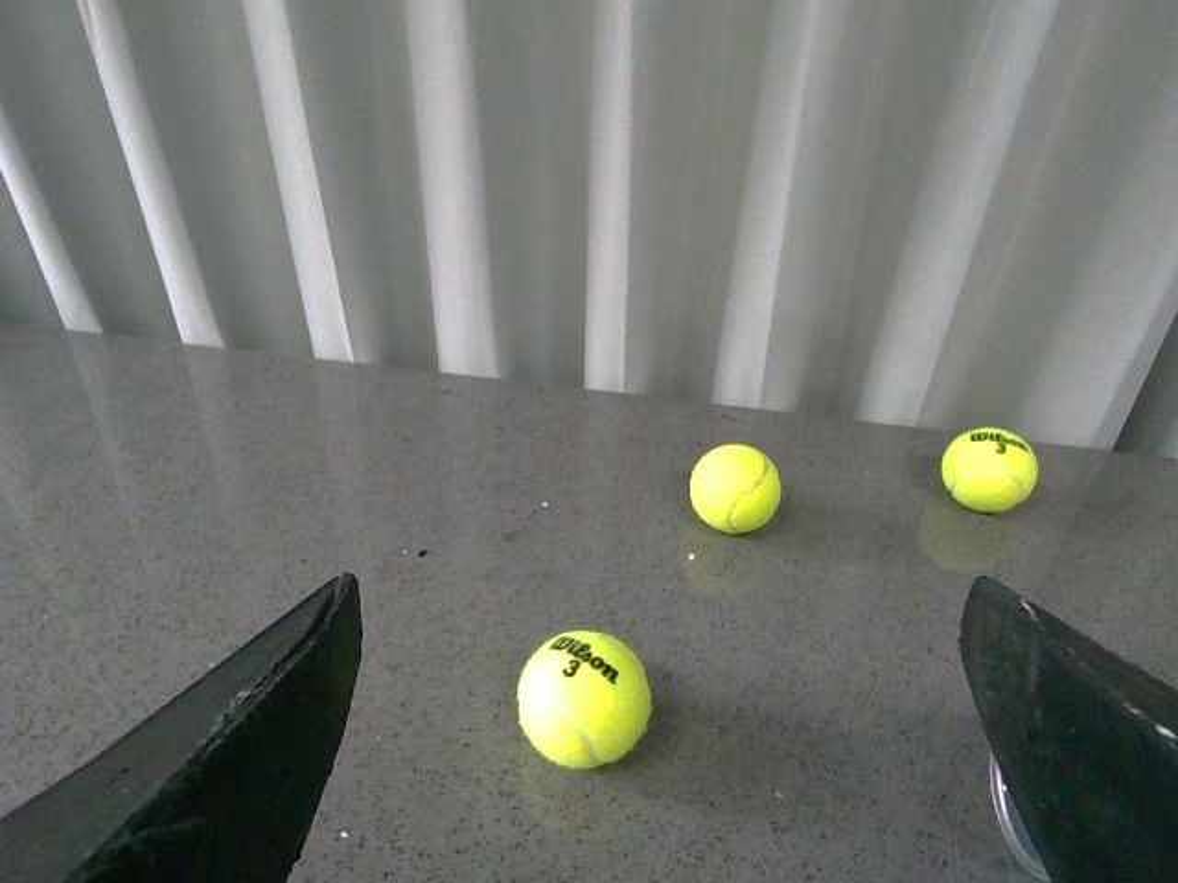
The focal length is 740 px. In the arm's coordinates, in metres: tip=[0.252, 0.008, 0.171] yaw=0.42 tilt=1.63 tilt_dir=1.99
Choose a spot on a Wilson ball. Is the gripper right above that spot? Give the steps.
Wilson ball: pixel (584, 699)
Where the gripper would land: below the picture
Offset right in the picture ≈ -0.005 m
Offset up in the picture ≈ 0.180 m
Picture right, in the arm's axes = (cos(yaw), sin(yaw)) = (cos(0.42), sin(0.42)) = (0.913, 0.408)
Picture up, in the arm's axes = (-sin(yaw), cos(yaw)) = (-0.408, 0.913)
Move = offset right × picture right + offset up × picture up = -0.005 × (0.913, 0.408) + 0.180 × (-0.408, 0.913) = (-0.078, 0.162) m
Target = tip + move = (0.252, 0.008) + (-0.078, 0.162) = (0.174, 0.170) m
Length of the move = √((-0.078)² + 0.162²) = 0.180 m
Lined up (within 0.02 m)? 0.180 ≥ 0.02, so no
